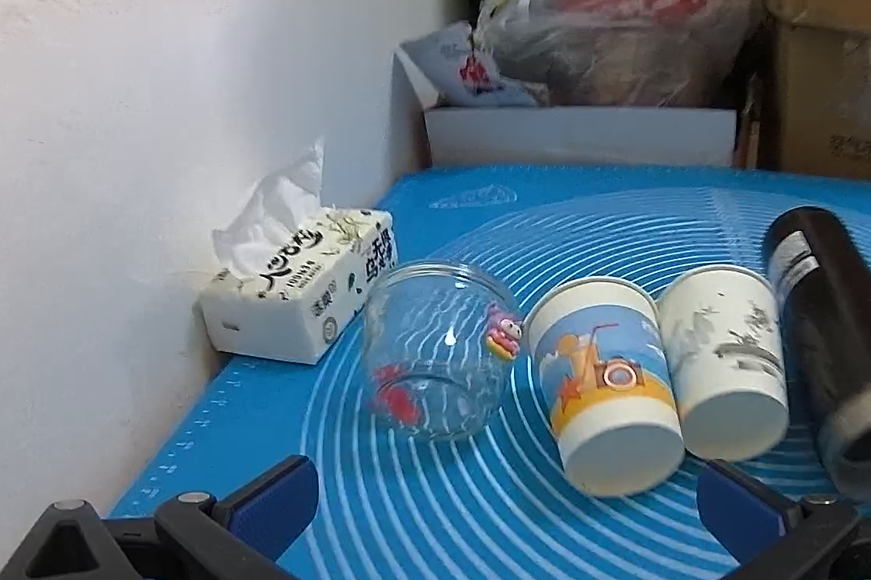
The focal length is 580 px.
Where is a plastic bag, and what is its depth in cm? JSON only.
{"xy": [633, 16], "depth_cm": 58.8}
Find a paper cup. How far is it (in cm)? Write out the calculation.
Pixel: (595, 341)
Edge pixels: (581, 279), (626, 495)
Size in pixels = √((626 - 581)² + (495 - 279)²) = 221 px
Actual size ≈ 10.1 cm
Depth = focal length · actual size / size in pixels = 580 · 10.1 / 221 = 26.5 cm
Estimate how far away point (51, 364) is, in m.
0.227
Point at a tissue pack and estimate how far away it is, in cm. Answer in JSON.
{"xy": [284, 313], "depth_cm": 32.5}
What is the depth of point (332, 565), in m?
0.222
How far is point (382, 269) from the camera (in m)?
0.415
